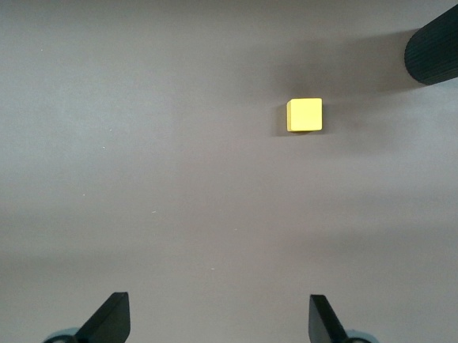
Q: up or down, end-effector frame, gripper line to the yellow block @ [302, 111], how far
A: 14.8 centimetres up
Q: How far to the side of the end effector does the yellow block @ [302, 111] lie?
A: 10.9 centimetres to the right
Q: What's the horizontal offset of the black cylinder @ [452, 47] from the tool tip in this view?
A: 28.8 centimetres to the right
Q: How far to go forward till I'm level with the yellow block @ [302, 111]?
A: 33.7 centimetres
Q: How far in the gripper's pointing direction does the black cylinder @ [452, 47] lie beyond the fingertips?
A: 25.9 centimetres
